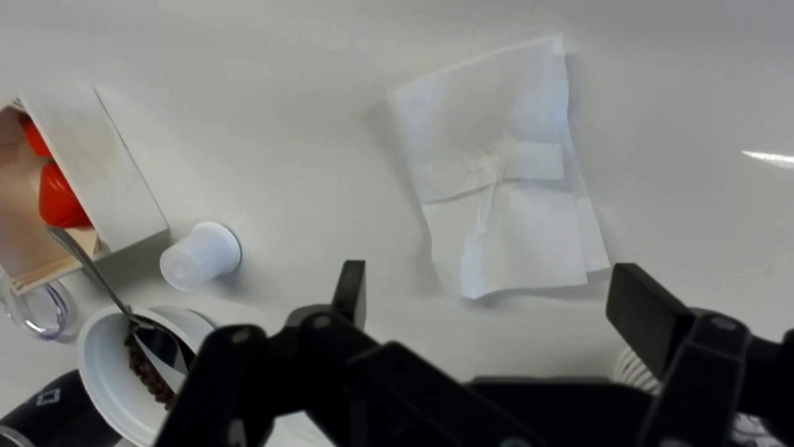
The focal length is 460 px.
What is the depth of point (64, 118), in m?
0.358
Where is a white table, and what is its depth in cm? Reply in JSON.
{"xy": [286, 143], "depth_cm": 35.3}
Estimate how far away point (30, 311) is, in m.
0.499
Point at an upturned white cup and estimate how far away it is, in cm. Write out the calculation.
Position in the image: (201, 254)
Endpoints: (171, 284), (233, 233)
Size in pixels = sqrt((233 - 171)**2 + (284 - 233)**2) = 80 px
Actual size ~ 6.3 cm
Distance from the camera = focal length * actual size / size in pixels = 460 * 6.3 / 80 = 36.2 cm
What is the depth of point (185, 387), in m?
0.091
